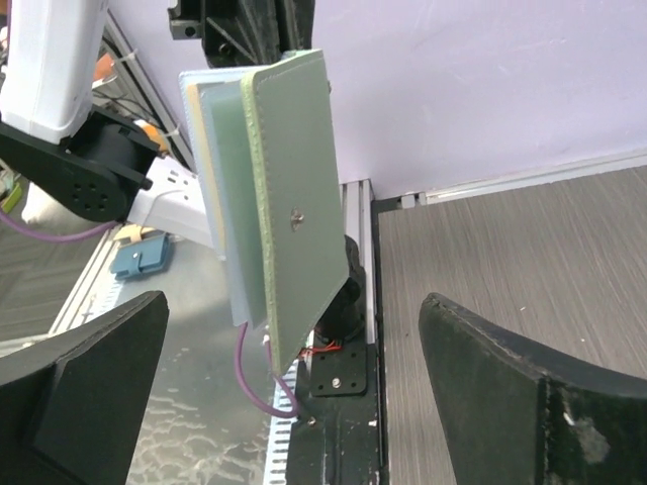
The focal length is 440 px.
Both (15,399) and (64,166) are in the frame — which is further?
(64,166)

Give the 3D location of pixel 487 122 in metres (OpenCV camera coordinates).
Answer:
(0.259, -0.190, 0.710)

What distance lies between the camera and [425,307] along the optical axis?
0.146 m

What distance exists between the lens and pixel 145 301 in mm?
130

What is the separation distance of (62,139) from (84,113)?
1.17 inches

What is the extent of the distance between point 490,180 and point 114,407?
2.443 ft

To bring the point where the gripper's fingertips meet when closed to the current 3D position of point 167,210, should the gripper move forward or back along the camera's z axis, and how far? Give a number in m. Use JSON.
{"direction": "forward", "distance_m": 0.261}

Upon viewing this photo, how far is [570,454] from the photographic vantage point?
7.0cm

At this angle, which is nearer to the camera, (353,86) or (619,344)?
(619,344)

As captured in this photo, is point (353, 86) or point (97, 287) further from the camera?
point (97, 287)

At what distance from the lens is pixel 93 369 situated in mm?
95

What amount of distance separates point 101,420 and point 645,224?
65.6cm

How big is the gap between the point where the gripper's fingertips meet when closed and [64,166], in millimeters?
306

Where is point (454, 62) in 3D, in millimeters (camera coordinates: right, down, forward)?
(188, -261, 645)

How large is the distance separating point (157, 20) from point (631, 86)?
0.687 m

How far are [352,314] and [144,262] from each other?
1.530 feet

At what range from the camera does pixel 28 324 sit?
221.3 cm

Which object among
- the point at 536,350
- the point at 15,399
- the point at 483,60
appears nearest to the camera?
the point at 15,399

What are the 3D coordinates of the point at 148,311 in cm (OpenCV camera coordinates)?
(-5.4, 2.1, 13.1)

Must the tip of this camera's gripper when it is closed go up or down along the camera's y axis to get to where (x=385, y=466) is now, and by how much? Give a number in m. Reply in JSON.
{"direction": "down", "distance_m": 0.213}

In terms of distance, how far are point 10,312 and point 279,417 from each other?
251.2 centimetres

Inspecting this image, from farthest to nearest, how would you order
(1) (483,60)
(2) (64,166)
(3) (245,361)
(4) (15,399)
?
1. (1) (483,60)
2. (3) (245,361)
3. (2) (64,166)
4. (4) (15,399)

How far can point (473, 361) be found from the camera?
0.349 feet

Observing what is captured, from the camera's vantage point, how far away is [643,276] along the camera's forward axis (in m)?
0.520

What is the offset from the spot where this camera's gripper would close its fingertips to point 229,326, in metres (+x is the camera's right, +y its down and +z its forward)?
(-0.128, 0.106, 0.497)

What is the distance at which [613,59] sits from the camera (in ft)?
2.064

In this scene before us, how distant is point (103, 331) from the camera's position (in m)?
0.102
